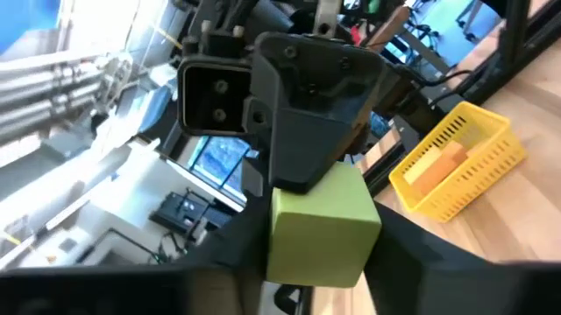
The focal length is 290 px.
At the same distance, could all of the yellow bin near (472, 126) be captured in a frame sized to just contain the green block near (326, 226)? no
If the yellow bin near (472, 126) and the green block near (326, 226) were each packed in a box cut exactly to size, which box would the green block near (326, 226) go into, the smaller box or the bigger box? the smaller box
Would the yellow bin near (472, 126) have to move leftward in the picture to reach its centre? yes
